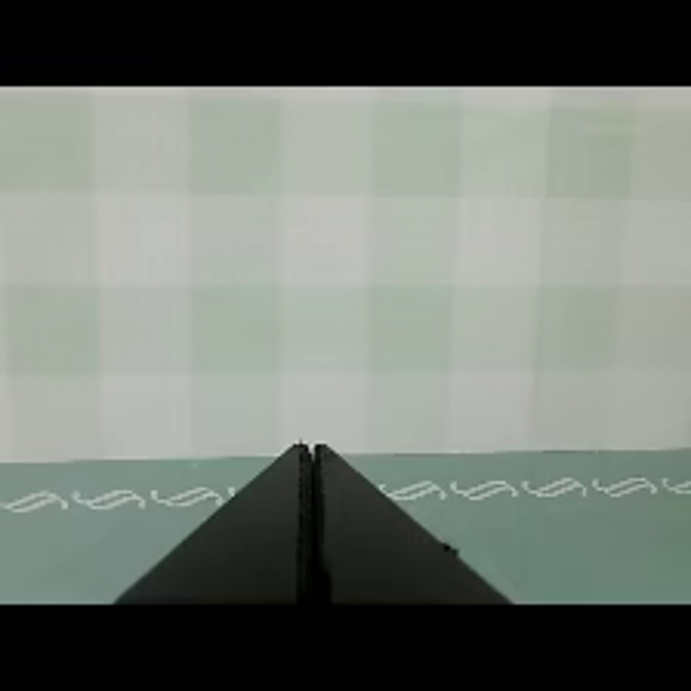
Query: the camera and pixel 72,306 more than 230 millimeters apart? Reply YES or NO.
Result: YES
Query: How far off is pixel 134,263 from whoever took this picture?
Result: Around 319 millimeters
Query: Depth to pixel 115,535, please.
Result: Around 338 millimeters
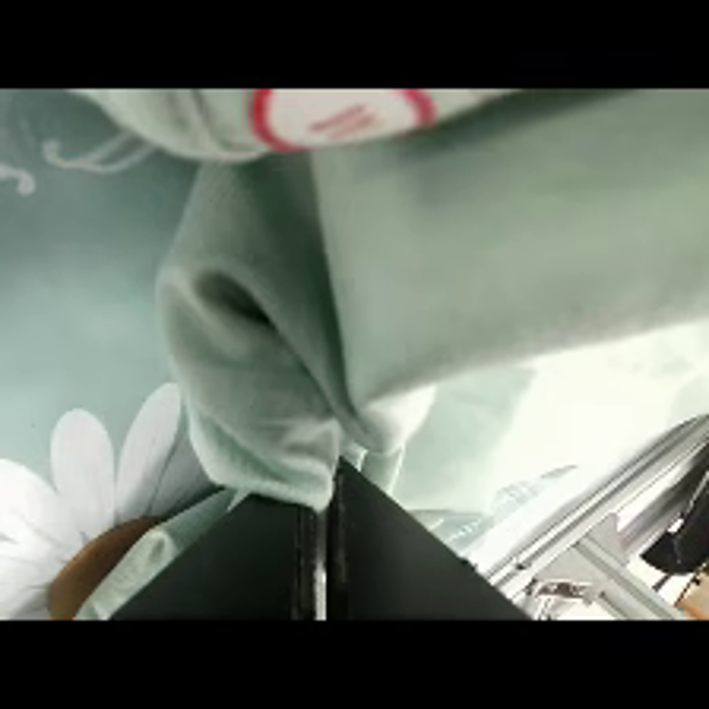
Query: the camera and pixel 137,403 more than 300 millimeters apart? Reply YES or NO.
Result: NO
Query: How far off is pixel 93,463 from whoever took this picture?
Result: Around 176 millimeters
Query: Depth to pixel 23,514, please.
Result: Around 171 millimeters
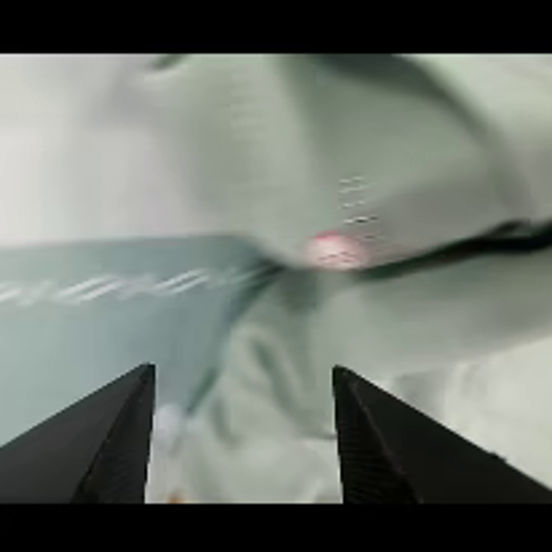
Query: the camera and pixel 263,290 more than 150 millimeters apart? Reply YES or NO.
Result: YES
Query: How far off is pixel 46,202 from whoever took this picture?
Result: Around 212 millimeters
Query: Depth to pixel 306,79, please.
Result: Around 240 millimeters
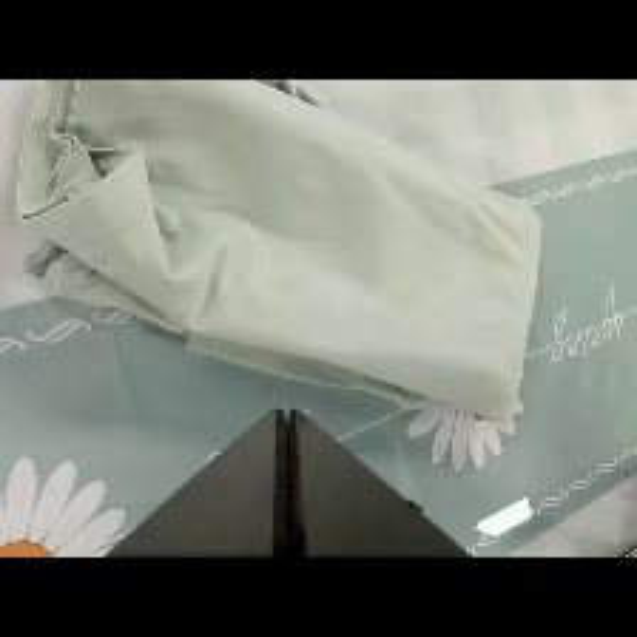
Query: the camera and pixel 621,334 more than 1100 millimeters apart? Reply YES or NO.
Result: NO
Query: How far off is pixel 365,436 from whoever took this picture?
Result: Around 444 millimeters
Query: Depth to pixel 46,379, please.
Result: Around 352 millimeters
